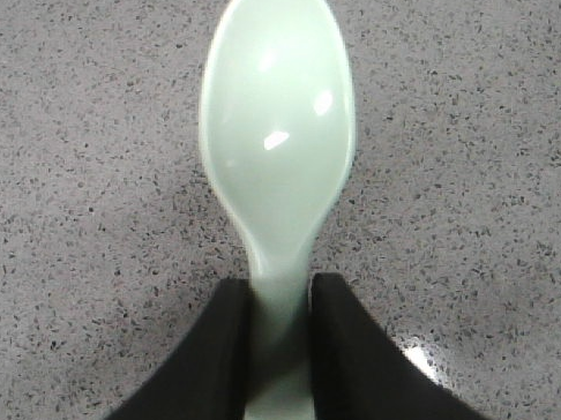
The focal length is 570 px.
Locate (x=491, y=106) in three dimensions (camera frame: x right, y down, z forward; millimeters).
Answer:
(106, -52, 286)

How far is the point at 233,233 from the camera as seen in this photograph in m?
0.271

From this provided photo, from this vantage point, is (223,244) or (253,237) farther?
(223,244)

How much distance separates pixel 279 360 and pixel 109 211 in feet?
0.601

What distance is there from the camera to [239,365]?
9.5 centimetres

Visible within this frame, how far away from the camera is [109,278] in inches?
10.61

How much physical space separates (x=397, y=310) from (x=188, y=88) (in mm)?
150

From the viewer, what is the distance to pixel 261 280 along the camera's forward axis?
118 millimetres

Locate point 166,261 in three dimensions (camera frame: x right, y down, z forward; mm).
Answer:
(-54, 24, 271)

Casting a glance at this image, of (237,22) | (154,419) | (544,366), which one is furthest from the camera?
(544,366)

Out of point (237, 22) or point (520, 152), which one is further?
point (520, 152)

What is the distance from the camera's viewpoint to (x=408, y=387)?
78 mm

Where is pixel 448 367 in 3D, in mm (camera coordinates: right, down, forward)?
(74, 70, 260)

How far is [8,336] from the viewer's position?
0.265 m

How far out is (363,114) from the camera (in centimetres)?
28.6

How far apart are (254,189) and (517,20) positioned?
238mm

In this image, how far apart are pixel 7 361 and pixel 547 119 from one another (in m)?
0.280

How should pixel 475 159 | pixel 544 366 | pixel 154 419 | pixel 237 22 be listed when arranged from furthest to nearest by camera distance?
pixel 475 159, pixel 544 366, pixel 237 22, pixel 154 419

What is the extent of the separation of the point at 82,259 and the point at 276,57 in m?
0.187

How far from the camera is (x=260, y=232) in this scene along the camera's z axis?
0.395 ft

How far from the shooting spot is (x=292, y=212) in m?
0.121

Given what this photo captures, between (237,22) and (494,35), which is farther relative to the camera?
(494,35)

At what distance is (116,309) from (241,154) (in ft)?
0.559
